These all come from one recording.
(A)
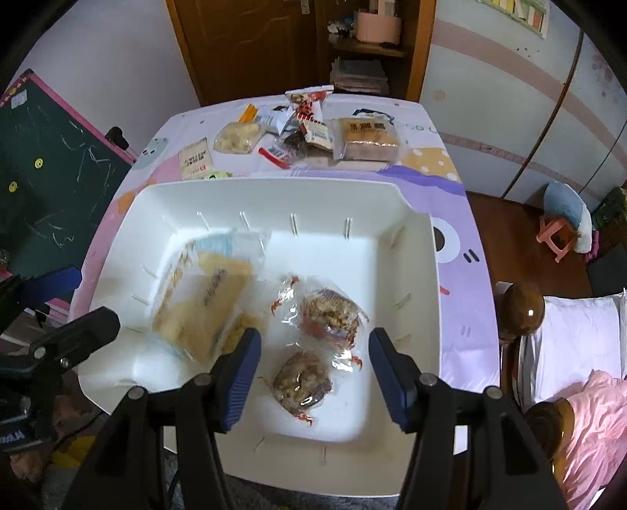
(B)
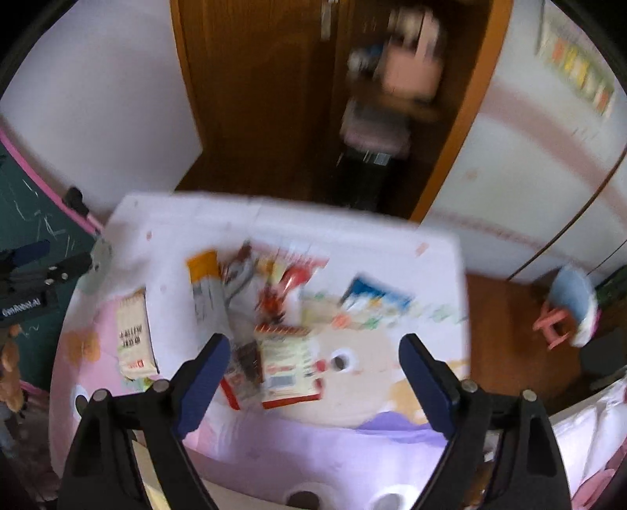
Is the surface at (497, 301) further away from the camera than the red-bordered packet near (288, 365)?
Yes.
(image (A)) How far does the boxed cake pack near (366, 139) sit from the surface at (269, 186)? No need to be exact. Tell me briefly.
Close to 17 cm.
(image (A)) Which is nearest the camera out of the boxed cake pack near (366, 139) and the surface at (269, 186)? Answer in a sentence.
I'd say the surface at (269, 186).
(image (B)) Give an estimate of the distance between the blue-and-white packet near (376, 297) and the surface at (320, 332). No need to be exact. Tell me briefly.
Around 8 cm.
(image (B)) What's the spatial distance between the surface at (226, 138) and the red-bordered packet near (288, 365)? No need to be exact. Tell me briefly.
About 152 cm apart.
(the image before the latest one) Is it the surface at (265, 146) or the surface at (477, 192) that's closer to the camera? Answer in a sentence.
The surface at (265, 146) is the nearer one.
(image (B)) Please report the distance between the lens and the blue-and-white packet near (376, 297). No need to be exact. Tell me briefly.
Looks like 28 cm.
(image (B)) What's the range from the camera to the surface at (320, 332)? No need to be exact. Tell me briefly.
Depth: 28 cm.
